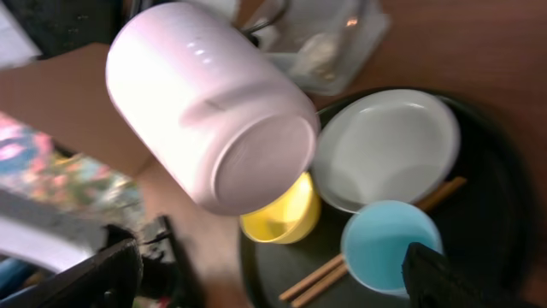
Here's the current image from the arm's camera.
Operator: Left or right: which way does the small yellow bowl at (282, 222) travel to reach the black tray at (483, 218) in this shot?
(A) left
(B) right
Robot: (B)
Operator: Moving the black tray at (483, 218) toward the light blue cup: is that a move to the left or to the right in this view?
(A) left
(B) right
Robot: (A)
Operator: The black tray at (483, 218) stays put while the small yellow bowl at (282, 222) is moved to it. Is that move closer to the camera or farther from the camera?
(A) closer
(B) farther
Robot: (A)
Operator: Is the small yellow bowl at (282, 222) farther from the camera or closer to it than the light blue cup?
(A) closer
(B) farther
Robot: (B)
